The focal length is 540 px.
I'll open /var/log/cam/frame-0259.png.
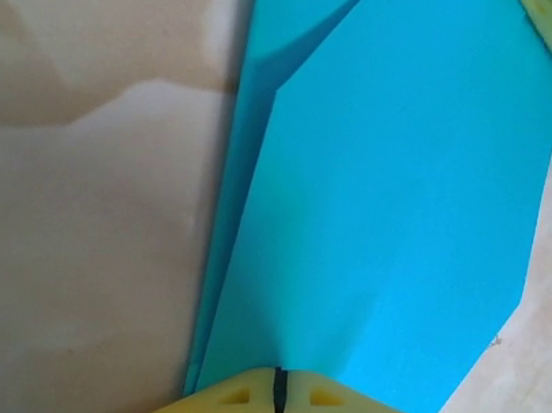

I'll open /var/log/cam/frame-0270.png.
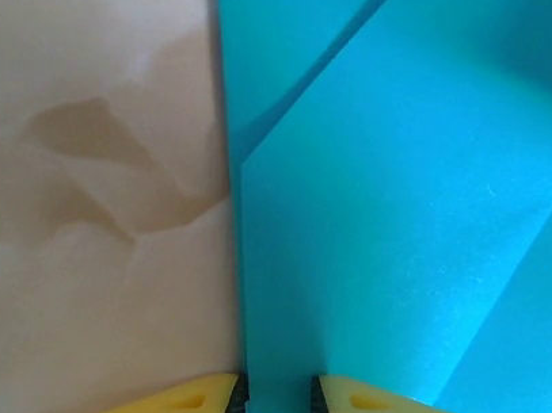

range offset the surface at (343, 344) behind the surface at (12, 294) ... 3.0 centimetres
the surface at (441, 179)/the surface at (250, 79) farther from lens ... the surface at (441, 179)
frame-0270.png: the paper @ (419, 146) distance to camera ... 8.9 centimetres
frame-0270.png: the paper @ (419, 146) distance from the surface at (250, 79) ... 3.3 centimetres
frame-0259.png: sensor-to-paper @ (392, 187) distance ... 9.6 centimetres
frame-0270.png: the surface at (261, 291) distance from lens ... 8.6 centimetres
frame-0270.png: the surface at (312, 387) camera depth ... 9.7 centimetres
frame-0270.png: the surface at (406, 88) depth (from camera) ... 8.4 centimetres
